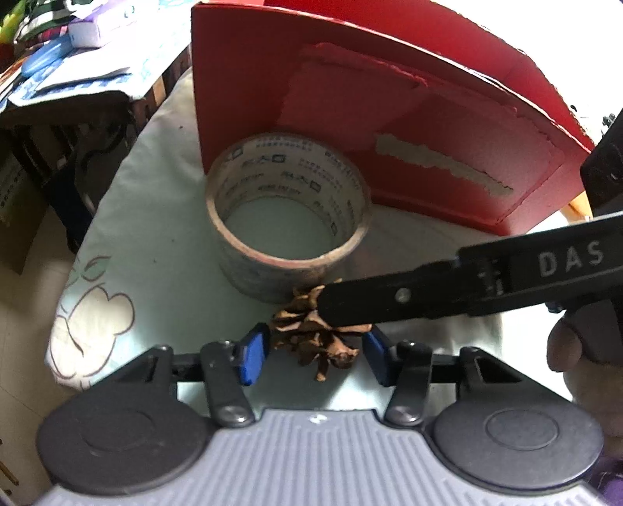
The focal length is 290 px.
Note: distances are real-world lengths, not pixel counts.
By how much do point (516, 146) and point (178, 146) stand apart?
249 mm

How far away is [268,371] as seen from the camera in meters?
0.156

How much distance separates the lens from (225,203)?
0.561 ft

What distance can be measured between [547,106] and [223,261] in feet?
1.058

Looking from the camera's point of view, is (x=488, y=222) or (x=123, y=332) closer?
(x=123, y=332)

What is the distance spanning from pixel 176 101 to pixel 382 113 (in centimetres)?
20.6

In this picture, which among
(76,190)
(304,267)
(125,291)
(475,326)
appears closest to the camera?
(304,267)

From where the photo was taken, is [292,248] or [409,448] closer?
[409,448]

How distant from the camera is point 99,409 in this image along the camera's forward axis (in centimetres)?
4.9

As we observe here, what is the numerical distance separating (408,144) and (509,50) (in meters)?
0.245

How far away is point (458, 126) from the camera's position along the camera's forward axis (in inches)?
5.50

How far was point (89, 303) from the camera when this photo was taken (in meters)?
0.144

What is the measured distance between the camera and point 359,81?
0.123m

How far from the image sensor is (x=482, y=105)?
0.122 m

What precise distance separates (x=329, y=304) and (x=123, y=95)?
351mm

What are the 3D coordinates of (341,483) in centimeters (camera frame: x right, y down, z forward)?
(0.4, 4.1, 4.1)

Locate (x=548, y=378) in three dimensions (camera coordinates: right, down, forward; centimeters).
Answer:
(21.5, 11.4, 19.1)

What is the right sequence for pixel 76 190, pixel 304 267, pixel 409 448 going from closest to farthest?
pixel 409 448 → pixel 304 267 → pixel 76 190

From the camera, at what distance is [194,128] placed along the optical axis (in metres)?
0.213

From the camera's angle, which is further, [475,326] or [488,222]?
[488,222]

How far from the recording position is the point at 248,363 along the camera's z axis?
100mm

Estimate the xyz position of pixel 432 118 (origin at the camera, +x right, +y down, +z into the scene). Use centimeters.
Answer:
(6.2, -7.7, 13.8)

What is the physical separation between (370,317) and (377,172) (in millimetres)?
116
